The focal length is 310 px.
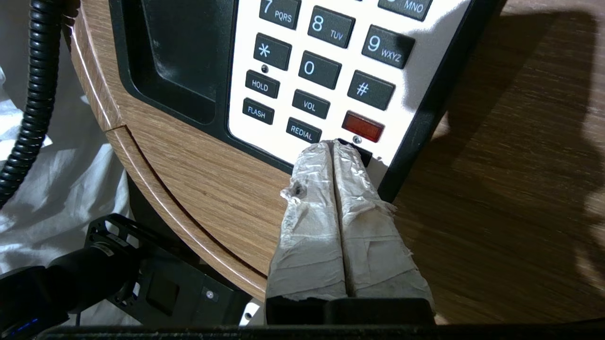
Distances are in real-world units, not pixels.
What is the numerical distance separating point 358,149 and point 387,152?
0.01 m

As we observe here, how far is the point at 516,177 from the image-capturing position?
0.12 m

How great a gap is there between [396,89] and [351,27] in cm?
2.5

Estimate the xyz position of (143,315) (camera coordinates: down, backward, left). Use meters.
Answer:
(0.227, -0.475, 0.250)

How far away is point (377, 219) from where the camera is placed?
0.275ft

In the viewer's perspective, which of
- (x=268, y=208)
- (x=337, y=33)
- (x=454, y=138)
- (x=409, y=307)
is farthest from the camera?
(x=268, y=208)

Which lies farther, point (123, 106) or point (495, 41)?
point (123, 106)

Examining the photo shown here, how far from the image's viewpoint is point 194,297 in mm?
437

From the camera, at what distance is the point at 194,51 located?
0.13 m

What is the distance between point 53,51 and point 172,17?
0.415 feet

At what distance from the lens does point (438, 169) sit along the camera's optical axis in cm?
13.5

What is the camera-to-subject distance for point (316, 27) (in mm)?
100

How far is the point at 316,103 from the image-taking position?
4.40 inches

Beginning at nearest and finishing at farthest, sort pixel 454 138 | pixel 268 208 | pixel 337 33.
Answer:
pixel 337 33
pixel 454 138
pixel 268 208

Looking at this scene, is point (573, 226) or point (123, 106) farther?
point (123, 106)

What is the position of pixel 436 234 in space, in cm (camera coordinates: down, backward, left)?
(3.1, -14.6, -6.5)

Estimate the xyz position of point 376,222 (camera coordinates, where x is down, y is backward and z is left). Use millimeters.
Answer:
(14, -83, -20)

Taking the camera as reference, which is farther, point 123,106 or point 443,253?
point 123,106

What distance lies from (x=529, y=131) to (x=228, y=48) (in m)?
0.12

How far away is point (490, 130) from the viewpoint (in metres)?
0.12

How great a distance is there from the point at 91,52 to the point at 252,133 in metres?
0.14

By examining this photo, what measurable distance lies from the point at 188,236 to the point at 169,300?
0.31 m

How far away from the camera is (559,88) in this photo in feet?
0.35
